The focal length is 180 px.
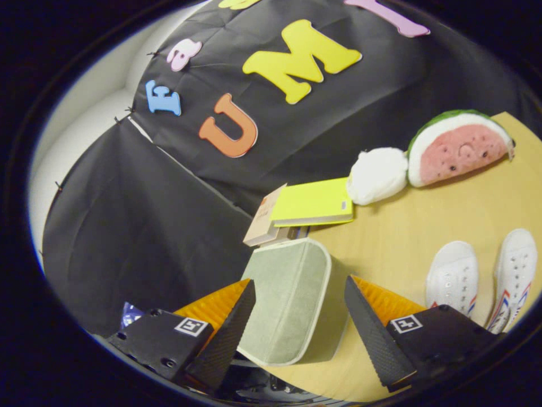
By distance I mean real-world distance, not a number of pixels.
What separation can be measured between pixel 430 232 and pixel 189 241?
1.077 metres

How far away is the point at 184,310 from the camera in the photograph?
85mm

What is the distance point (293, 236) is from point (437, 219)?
40.2 centimetres

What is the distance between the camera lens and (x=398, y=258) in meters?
0.272

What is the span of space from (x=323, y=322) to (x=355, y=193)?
1.152 ft

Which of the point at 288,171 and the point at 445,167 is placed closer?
the point at 445,167

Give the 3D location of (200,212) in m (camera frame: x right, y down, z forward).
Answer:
(-0.425, 0.061, 1.035)

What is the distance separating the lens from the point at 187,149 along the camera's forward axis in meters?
0.899

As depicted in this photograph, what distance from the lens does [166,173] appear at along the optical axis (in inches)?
39.10

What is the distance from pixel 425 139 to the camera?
0.246m

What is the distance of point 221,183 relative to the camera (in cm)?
100.1

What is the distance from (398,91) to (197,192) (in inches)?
44.31

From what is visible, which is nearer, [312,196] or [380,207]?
[380,207]

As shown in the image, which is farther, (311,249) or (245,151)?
(245,151)

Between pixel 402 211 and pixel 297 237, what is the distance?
1.045ft

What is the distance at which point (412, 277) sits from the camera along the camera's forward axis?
218mm

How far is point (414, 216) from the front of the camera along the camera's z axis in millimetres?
305

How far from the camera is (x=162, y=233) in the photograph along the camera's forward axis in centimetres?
90.3

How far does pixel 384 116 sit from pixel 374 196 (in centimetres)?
29.7

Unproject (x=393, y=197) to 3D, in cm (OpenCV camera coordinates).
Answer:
(31.4, -2.0, 39.6)

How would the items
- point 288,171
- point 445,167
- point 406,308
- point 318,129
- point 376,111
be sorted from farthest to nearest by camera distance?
point 288,171
point 318,129
point 376,111
point 445,167
point 406,308

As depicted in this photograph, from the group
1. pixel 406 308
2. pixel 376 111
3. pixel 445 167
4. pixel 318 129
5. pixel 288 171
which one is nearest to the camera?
pixel 406 308

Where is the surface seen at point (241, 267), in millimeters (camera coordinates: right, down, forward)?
(-184, 430, 1010)
